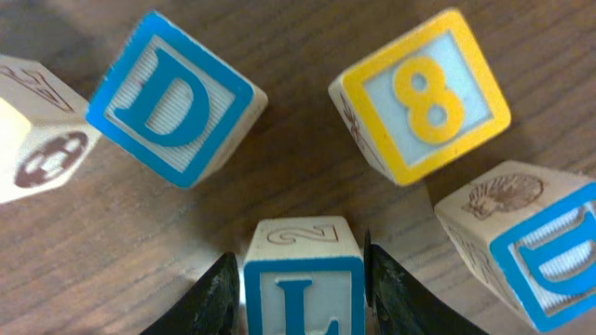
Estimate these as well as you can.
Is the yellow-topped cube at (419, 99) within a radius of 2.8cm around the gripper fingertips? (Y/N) N
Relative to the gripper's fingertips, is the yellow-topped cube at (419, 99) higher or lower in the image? higher
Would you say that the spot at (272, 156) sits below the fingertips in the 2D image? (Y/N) N
